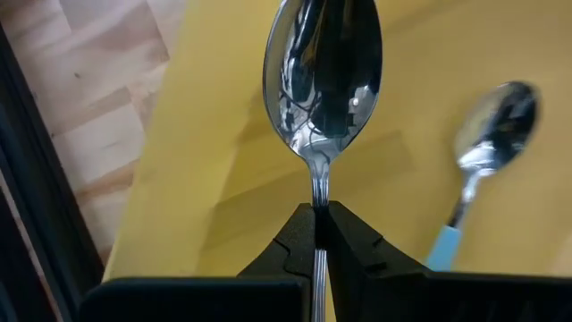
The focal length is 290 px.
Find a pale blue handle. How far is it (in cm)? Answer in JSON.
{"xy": [443, 253], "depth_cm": 14.2}
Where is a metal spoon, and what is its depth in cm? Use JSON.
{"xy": [492, 141], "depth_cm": 12.5}
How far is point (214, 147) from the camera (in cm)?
16.3
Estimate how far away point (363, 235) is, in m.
0.077
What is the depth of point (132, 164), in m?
0.175
